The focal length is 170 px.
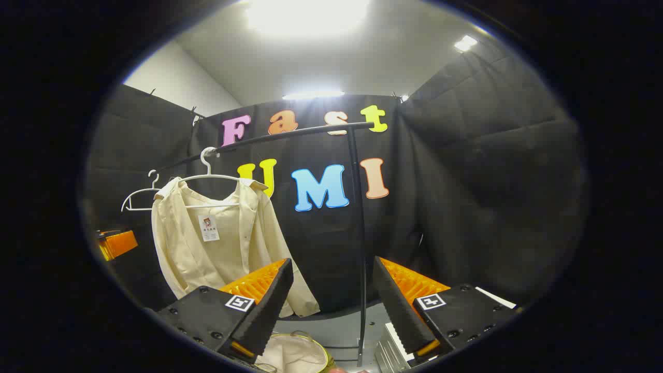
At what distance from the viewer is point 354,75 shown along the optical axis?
2.058 meters

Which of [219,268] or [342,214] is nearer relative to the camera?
[219,268]

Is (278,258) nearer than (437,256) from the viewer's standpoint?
Yes

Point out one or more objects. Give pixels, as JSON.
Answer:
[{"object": "grey ribbed box", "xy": [386, 353]}]

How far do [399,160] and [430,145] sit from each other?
257 millimetres

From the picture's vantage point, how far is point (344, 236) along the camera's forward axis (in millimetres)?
1021

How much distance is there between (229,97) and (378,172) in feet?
9.627

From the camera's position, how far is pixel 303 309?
0.487 metres

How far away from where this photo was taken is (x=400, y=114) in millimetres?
1072

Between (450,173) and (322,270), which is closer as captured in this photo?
(450,173)

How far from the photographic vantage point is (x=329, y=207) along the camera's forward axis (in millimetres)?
1027

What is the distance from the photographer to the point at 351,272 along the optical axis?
102.0 cm

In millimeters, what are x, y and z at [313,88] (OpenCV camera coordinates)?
(-336, -2020, 2365)

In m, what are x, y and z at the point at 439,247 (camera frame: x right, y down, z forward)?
(0.622, 0.381, 0.764)

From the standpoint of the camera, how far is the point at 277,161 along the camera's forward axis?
1041mm

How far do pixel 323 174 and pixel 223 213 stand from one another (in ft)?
2.334

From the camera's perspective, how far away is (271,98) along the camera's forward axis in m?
2.505

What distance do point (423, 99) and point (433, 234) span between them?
38.64 inches
